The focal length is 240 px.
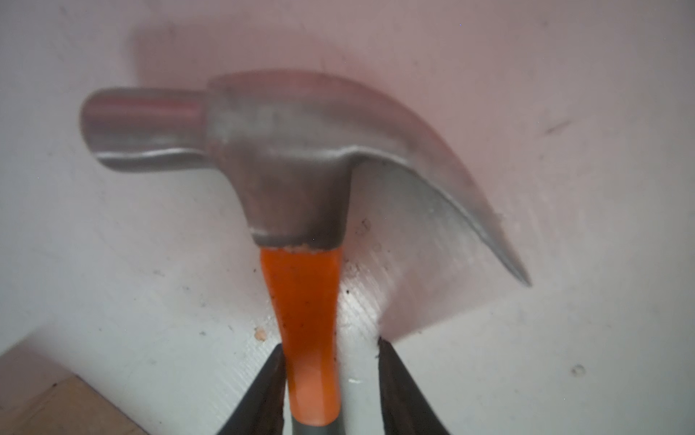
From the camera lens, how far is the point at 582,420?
10.4cm

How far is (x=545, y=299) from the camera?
85 mm

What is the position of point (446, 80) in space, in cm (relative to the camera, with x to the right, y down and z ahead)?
(2.9, -3.4, 6.4)

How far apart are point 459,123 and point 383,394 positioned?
0.283ft

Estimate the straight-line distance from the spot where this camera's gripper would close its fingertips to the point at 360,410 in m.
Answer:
0.044

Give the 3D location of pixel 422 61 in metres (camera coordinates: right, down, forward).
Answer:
(0.022, -0.038, 0.063)

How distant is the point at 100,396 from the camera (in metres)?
0.132

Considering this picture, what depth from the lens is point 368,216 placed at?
81 mm

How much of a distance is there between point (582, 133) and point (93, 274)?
0.176m

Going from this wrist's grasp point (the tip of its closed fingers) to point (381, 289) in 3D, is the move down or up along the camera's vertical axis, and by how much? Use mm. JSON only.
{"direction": "up", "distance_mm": 25}

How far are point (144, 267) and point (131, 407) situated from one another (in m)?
0.095

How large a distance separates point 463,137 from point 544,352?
86mm

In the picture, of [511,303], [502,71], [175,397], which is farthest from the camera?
[175,397]

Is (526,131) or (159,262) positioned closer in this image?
(526,131)

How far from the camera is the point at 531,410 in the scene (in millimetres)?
105

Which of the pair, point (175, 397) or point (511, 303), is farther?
point (175, 397)

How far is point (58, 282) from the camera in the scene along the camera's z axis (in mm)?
105

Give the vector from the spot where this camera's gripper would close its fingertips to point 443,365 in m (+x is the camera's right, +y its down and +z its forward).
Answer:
(0.045, 0.007, 0.006)

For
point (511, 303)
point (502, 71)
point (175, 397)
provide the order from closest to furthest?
point (502, 71)
point (511, 303)
point (175, 397)

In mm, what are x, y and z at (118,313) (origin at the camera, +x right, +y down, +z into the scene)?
(-96, 40, 108)

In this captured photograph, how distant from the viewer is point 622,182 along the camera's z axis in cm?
6.8

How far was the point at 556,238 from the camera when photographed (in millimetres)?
76

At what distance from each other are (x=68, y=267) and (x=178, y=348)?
0.179 feet

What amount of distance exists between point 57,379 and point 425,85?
22.0cm

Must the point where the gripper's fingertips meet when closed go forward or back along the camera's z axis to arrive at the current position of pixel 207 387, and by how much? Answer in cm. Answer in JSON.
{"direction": "forward", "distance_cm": 2.7}

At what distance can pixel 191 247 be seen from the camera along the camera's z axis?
0.091m

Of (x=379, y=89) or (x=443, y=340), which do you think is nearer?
(x=379, y=89)
